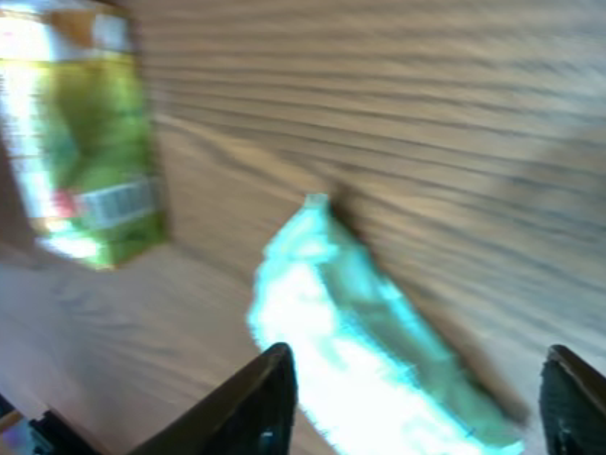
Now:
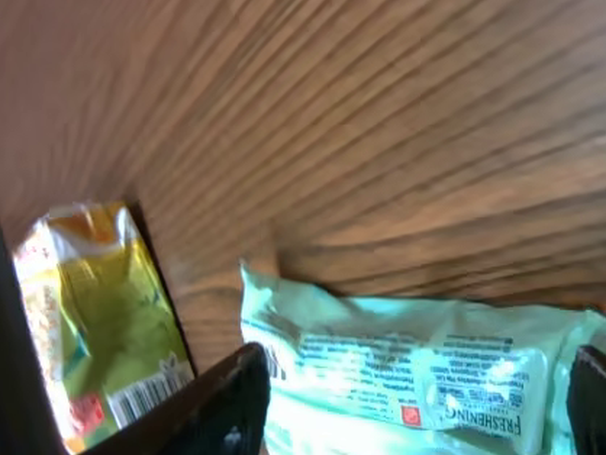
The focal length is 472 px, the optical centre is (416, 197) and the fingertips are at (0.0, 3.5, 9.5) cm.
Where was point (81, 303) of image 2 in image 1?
[66, 104]
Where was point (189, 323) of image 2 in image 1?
[168, 150]
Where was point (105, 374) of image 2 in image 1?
[83, 173]
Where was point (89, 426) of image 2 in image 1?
[70, 214]
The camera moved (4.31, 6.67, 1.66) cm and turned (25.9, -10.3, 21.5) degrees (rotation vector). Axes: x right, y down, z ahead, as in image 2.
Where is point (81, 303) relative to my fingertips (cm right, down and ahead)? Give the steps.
Match in image 1: (66, 104)
Lens distortion: small
With the camera's turn undone = (66, 104) rotated by (-25.9, 10.3, -21.5) degrees = (193, 432)
Shift in y = 432 - 303 = 129 px
Pixels from centre = 432 - 197 = 235 px
Depth = (focal length * move down - pixels from centre * move ahead) / shift = (472 * 6.67 - 235 * 1.66) / 129 = (3148.24 - 390.1) / 129 = 2758.14 / 129 = 21.4 cm
Right of the camera = (x - centre x) * depth / focal length = (81 - 416) * 21.4 / 472 = -15.2 cm
Down from the camera = (y - centre y) * depth / focal length = (303 - 197) * 21.4 / 472 = 4.8 cm
From the fingertips = (right, down, depth) - fingertips = (-15.2, 4.8, 21.4) - (0.0, 3.5, 9.5) = (-15.2, 1.3, 11.9) cm
If I closed now, would that point be between the fingertips? no
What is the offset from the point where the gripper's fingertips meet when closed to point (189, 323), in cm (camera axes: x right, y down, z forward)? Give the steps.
Match in image 1: (168, 150)
Lens distortion: small
With the camera's turn undone = (168, 150) rotated by (-25.9, 10.3, -21.5) degrees = (290, 446)
Shift in y = 446 - 323 = 123 px
Pixels from centre = 446 - 197 = 249 px
Depth = (focal length * move down - pixels from centre * move ahead) / shift = (472 * 6.67 - 249 * 1.66) / 123 = (3148.24 - 413.34) / 123 = 2734.9 / 123 = 22.2 cm
Right of the camera = (x - centre x) * depth / focal length = (189 - 416) * 22.2 / 472 = -10.7 cm
Down from the camera = (y - centre y) * depth / focal length = (323 - 197) * 22.2 / 472 = 5.9 cm
From the fingertips = (right, down, depth) - fingertips = (-10.7, 5.9, 22.2) - (0.0, 3.5, 9.5) = (-10.7, 2.4, 12.7) cm
If I closed now, would that point be between the fingertips? no
